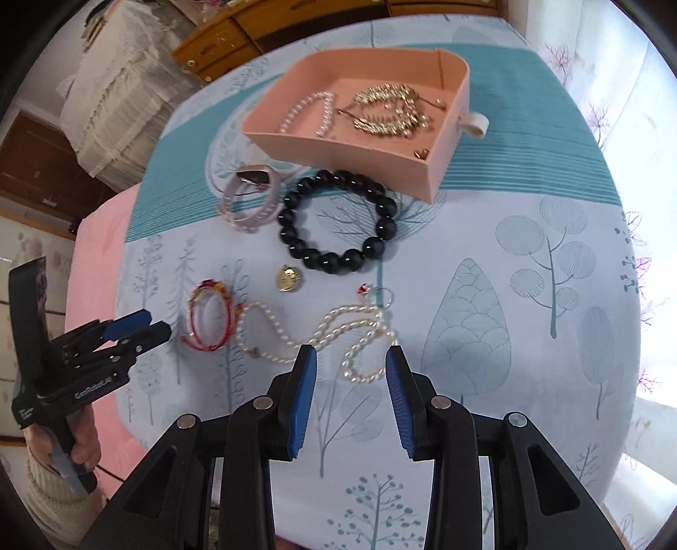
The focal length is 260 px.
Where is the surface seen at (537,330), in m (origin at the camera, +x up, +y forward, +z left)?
(-0.035, 0.168, -0.150)

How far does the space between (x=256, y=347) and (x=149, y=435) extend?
360mm

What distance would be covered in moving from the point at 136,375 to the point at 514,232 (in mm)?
600

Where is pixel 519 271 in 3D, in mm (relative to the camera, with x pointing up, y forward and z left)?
(13, 183, -141)

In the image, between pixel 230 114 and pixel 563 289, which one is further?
pixel 230 114

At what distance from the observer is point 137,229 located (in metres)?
0.383

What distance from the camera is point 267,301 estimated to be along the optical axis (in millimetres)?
255

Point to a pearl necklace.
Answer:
[338, 330]

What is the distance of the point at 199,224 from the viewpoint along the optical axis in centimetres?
30.6

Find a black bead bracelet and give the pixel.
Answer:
(338, 220)

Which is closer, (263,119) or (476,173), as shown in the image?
(476,173)

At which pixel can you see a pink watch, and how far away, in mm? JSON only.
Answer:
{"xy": [250, 198], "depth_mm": 277}

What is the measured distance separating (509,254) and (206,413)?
1.257ft

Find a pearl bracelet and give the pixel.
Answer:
(305, 112)

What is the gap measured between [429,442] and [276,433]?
4.7 centimetres

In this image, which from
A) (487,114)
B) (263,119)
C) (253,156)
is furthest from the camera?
(253,156)

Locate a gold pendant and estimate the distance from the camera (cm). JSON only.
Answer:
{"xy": [289, 279], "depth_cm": 24.1}

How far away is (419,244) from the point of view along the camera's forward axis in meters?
0.212

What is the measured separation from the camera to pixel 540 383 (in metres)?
0.161

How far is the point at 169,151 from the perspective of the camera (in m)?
0.379

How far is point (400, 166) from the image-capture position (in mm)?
174

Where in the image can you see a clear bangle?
[210,317]

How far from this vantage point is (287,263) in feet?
0.820
